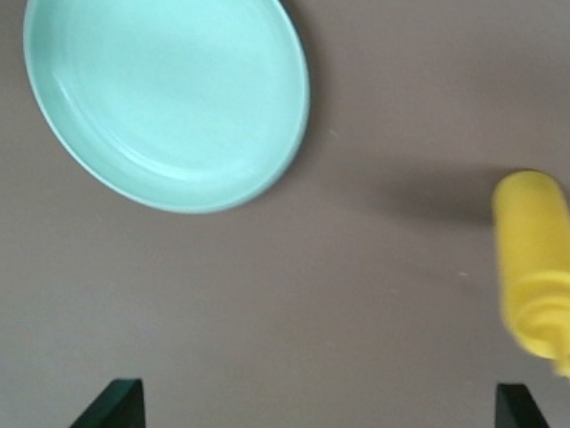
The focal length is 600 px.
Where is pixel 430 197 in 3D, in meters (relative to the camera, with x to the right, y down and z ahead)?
(0.106, -0.012, 0.426)

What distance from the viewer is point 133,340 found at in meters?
0.569

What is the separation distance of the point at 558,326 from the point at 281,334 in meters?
0.280

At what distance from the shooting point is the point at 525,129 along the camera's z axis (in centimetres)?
38.4

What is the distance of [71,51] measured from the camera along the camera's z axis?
435 millimetres

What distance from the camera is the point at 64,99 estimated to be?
450 millimetres

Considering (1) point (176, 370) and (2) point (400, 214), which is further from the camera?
(1) point (176, 370)

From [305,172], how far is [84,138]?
6.48 inches

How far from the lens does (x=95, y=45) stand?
1.417 ft

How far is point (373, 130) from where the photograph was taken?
41.4cm

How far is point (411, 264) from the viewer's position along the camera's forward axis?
45.7cm

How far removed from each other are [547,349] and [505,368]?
207 millimetres

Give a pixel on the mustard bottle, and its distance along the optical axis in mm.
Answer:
(542, 263), 300 mm

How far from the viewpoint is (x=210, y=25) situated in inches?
15.90

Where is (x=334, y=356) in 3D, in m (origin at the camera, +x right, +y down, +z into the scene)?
(0.043, 0.121, 0.518)

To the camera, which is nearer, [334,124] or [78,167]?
[334,124]

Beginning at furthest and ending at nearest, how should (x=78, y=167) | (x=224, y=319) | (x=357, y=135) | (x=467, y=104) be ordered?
1. (x=224, y=319)
2. (x=78, y=167)
3. (x=357, y=135)
4. (x=467, y=104)

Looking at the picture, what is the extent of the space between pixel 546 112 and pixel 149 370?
0.419m
